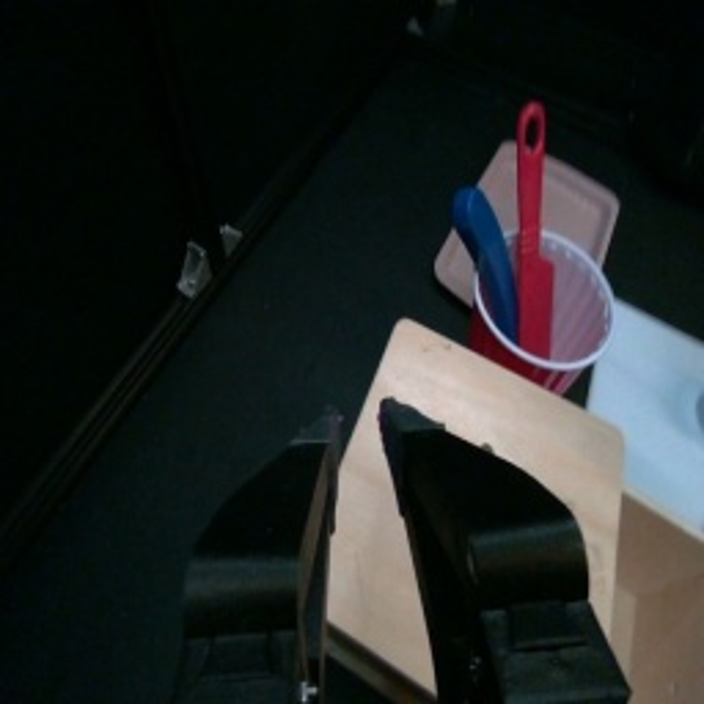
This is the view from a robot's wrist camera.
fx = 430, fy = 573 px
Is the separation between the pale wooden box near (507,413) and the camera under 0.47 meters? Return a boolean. True
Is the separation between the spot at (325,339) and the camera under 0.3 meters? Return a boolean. False
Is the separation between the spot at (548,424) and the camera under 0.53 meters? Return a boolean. True
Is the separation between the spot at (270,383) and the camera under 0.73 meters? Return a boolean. True
